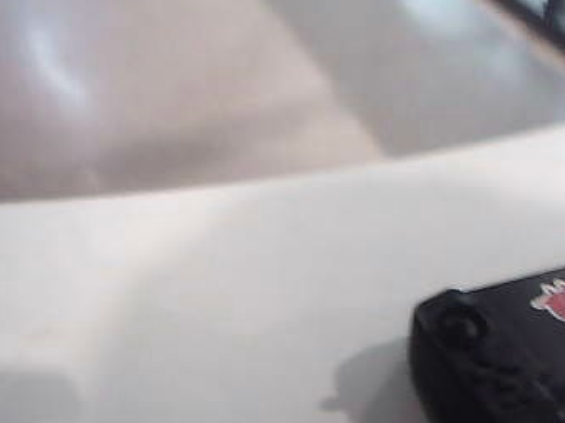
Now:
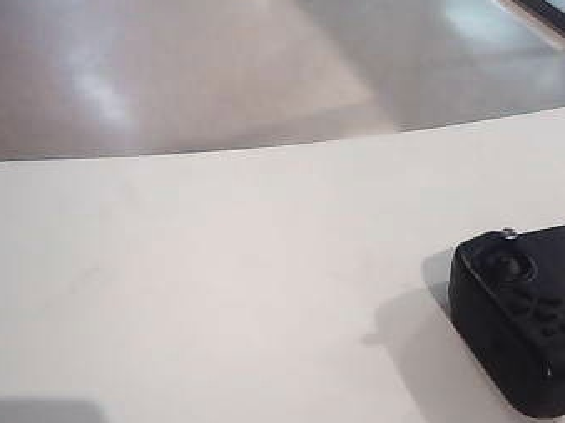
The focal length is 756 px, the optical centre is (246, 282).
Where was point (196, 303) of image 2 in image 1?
[151, 369]
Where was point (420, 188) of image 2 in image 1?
[378, 230]
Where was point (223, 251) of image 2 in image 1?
[178, 307]
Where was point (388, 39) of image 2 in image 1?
[346, 24]
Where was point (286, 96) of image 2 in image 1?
[245, 86]
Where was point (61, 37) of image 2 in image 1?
[11, 26]
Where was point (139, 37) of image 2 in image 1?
[93, 25]
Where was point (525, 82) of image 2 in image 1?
[482, 68]
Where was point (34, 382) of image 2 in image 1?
out of view
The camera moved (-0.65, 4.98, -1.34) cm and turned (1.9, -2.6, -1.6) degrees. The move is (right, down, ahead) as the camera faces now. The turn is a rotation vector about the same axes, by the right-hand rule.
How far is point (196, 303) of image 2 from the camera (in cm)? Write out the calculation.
Match in image 1: (151, 369)
Lens distortion: small
With the camera's turn undone = (151, 369) rotated by (-1.9, 2.6, 1.6) degrees = (183, 392)
Shift in y = 392 - 303 = 89 px
Pixels from centre = 392 - 282 = 110 px
Depth = (focal length * move down - pixels from centre * move ahead) / shift = (756 * 4.98 - 110 * (-1.34)) / 89 = (3764.88 - (-147.4)) / 89 = 3912.28 / 89 = 44.0 cm
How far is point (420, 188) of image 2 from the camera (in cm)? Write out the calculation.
Match in image 1: (378, 230)
Lens distortion: small
With the camera's turn undone = (378, 230) rotated by (-1.9, 2.6, 1.6) degrees = (414, 259)
Shift in y = 259 - 188 = 71 px
Pixels from centre = 259 - 282 = -23 px
Depth = (focal length * move down - pixels from centre * move ahead) / shift = (756 * 4.98 - (-23) * (-1.34)) / 71 = (3764.88 - 30.82) / 71 = 3734.06 / 71 = 52.6 cm
